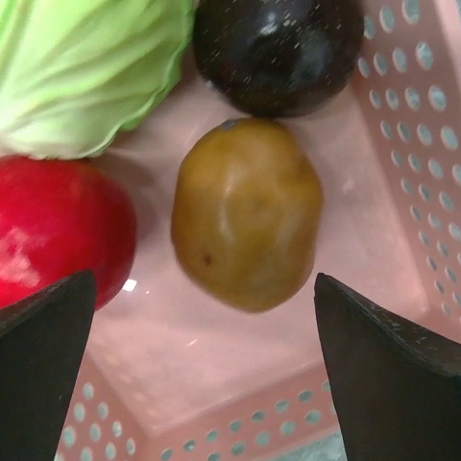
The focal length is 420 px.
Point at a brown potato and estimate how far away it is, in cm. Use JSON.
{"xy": [247, 211], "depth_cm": 16.1}
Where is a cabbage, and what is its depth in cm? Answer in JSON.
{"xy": [45, 67], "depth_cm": 12.0}
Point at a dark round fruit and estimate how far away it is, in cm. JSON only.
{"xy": [276, 43], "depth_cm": 13.9}
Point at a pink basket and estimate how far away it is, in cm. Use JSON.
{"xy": [438, 144], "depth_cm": 15.0}
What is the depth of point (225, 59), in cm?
14.7
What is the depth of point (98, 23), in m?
0.118
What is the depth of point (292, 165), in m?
0.164
